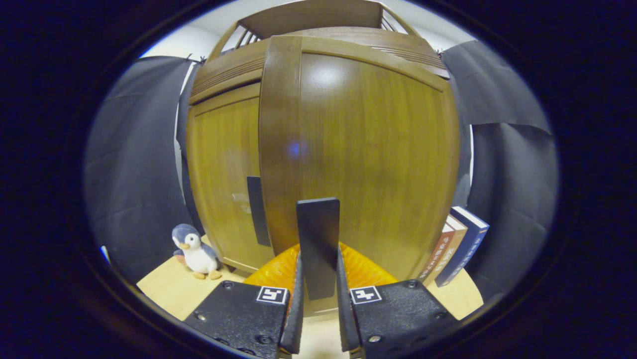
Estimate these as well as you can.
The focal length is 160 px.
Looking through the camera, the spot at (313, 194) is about fifteen centimetres away.
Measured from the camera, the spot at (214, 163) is twenty-eight centimetres away.
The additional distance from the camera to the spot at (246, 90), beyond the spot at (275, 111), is ten centimetres.
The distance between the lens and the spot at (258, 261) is thirty-four centimetres.
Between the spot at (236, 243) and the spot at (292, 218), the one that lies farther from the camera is the spot at (236, 243).
